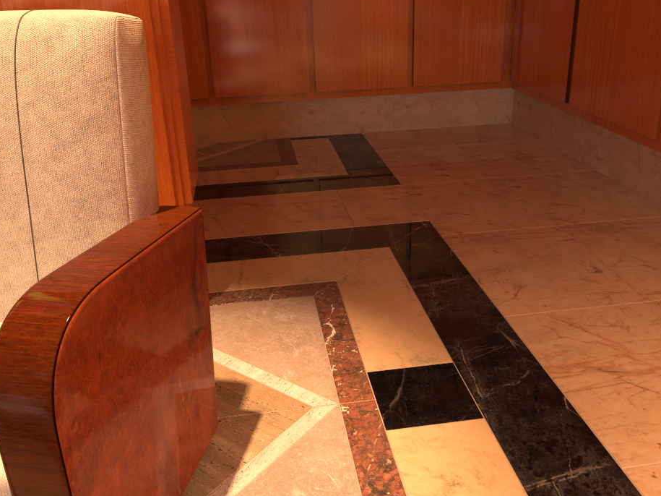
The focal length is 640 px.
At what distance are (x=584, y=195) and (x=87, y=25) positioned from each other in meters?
2.44

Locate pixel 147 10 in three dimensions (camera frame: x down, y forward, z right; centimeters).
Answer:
(-63, 168, -49)

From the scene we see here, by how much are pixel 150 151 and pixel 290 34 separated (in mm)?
2789

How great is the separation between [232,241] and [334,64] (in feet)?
5.85

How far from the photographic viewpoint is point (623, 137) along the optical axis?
9.96ft

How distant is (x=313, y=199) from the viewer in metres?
3.04

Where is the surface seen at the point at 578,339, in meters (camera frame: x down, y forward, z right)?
(0.27, 1.86, 0.72)

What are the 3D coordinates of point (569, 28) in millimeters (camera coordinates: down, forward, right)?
(-1156, 3323, 1262)

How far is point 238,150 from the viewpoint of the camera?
12.7 ft

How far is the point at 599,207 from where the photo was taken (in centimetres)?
281

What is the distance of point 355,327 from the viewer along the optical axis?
1.97 m

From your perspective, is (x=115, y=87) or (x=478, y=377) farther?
(x=478, y=377)

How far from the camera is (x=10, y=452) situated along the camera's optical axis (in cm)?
92

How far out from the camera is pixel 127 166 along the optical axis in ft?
4.02

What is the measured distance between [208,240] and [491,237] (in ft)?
3.76

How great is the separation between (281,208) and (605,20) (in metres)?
1.78

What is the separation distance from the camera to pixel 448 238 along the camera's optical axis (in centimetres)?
256

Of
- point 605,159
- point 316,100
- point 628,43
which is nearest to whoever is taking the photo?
point 628,43

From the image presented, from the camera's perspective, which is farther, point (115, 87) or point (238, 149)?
point (238, 149)

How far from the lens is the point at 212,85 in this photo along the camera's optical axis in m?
3.91

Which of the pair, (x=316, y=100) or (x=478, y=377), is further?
(x=316, y=100)

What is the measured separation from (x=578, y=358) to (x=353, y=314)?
2.20 ft

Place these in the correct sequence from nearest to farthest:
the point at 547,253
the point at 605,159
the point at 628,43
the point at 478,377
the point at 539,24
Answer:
the point at 478,377
the point at 547,253
the point at 628,43
the point at 605,159
the point at 539,24
